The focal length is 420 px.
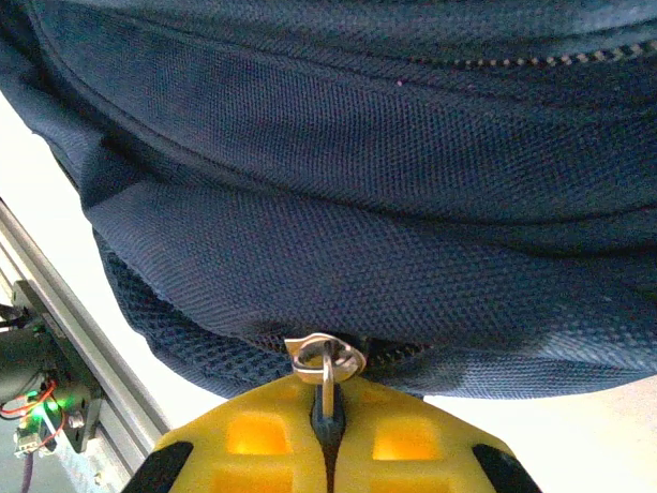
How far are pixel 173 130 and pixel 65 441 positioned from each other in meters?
0.409

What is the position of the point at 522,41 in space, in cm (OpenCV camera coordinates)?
(3.4, -3.6, 7.3)

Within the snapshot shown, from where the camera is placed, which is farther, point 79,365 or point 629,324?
point 79,365

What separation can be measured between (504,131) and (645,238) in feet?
0.103

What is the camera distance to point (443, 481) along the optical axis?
0.058 meters

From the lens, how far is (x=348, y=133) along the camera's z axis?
3.44 inches

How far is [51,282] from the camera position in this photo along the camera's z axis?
0.413 metres

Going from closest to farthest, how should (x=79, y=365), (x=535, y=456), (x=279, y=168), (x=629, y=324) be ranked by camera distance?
(x=629, y=324) < (x=279, y=168) < (x=535, y=456) < (x=79, y=365)

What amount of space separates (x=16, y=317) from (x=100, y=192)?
422 millimetres

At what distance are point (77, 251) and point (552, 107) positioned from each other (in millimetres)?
374

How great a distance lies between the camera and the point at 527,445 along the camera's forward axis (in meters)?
0.139

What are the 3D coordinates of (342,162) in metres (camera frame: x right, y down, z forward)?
(0.003, -0.017, 0.087)

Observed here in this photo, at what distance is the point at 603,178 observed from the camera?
0.074 m

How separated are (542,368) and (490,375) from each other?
0.41 inches

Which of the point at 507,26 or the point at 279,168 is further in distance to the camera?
the point at 279,168

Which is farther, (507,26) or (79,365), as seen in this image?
(79,365)

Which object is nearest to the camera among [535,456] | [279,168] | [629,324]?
[629,324]

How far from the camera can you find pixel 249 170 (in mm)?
96

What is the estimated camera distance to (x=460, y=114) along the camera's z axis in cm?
7.9

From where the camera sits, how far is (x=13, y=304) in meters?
0.458

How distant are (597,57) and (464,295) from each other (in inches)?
1.85

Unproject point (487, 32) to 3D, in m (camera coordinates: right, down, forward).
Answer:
(0.028, -0.038, 0.074)

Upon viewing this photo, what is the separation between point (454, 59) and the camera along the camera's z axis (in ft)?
0.256
